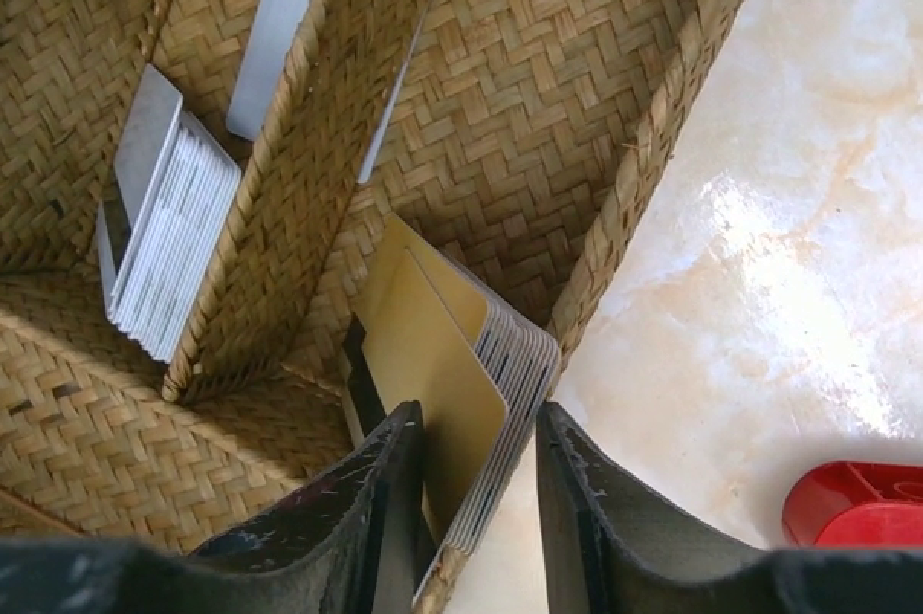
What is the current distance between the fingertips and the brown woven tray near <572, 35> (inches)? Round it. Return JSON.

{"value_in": 5}

